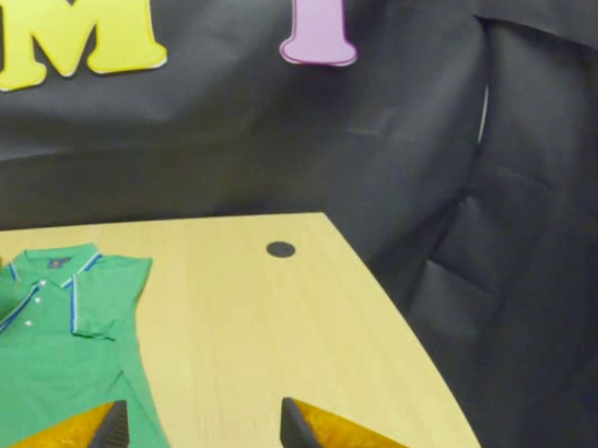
Q: Work out how far point x=432, y=161 is from the camera's viewpoint. Roughly is fine.
A: approx. 0.77m
Q: i need the depth for point x=204, y=152
Roughly is fine.
A: approx. 0.66m
Q: Estimate the true distance between point x=204, y=152 and point x=281, y=104. Roughly is fine.
A: approx. 0.18m
